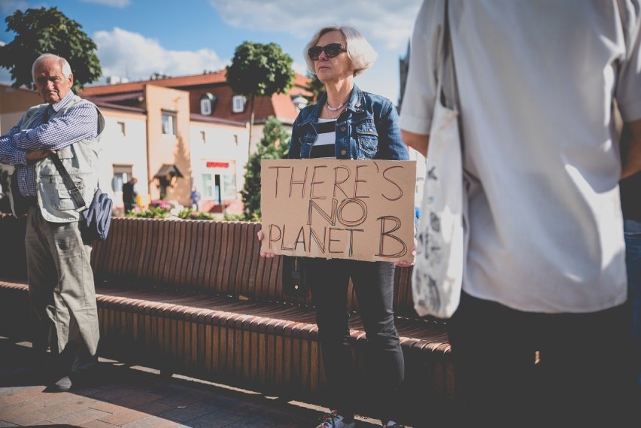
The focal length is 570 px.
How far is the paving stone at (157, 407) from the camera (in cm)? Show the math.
Opposite edges: (138, 410), (171, 405)
Real size: about 19.1 cm
Size in pixels = sqrt((171 - 138)^2 + (410 - 405)^2) = 33 px
Distance = focal length * real size / size in pixels = 570 * 19.1 / 33 = 329.9 cm
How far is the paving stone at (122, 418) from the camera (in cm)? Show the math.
Opposite edges: (98, 420), (146, 414)
Real size: about 26.4 cm
Size in pixels = sqrt((146 - 98)^2 + (420 - 414)^2) = 48 px
Distance = focal length * real size / size in pixels = 570 * 26.4 / 48 = 313.5 cm
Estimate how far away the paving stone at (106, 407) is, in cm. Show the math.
Opposite edges: (91, 404), (122, 410)
Real size: about 18.3 cm
Size in pixels = sqrt((122 - 91)^2 + (410 - 404)^2) = 32 px
Distance = focal length * real size / size in pixels = 570 * 18.3 / 32 = 326.0 cm
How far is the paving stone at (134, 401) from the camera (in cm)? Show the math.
Opposite edges: (111, 402), (163, 396)
Real size: about 30.8 cm
Size in pixels = sqrt((163 - 111)^2 + (402 - 396)^2) = 52 px
Distance = focal length * real size / size in pixels = 570 * 30.8 / 52 = 337.6 cm
